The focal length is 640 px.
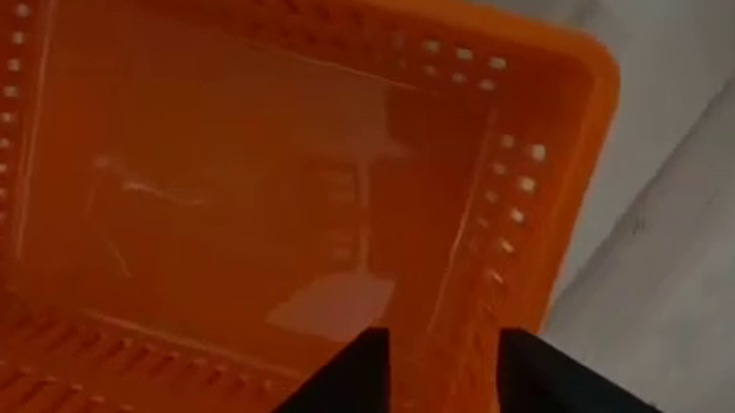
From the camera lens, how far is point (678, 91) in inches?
12.31

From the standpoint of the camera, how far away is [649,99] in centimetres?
31.5

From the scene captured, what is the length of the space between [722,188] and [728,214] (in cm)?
1.4

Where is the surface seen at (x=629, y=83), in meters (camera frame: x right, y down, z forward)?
(0.129, -0.060, 0.315)

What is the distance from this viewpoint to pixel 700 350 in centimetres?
33.2

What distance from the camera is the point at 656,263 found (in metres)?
0.327

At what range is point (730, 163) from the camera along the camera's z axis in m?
0.314

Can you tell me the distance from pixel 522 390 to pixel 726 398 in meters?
0.311

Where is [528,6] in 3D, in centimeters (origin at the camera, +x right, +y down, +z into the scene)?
(7.9, -9.7, 31.6)

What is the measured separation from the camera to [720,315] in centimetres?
32.7

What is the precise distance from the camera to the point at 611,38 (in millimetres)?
313

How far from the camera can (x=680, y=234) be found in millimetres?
323

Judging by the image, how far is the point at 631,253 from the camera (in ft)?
1.078

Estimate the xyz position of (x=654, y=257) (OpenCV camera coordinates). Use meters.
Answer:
(0.151, 0.027, 0.327)

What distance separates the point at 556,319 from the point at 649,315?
4.9 centimetres
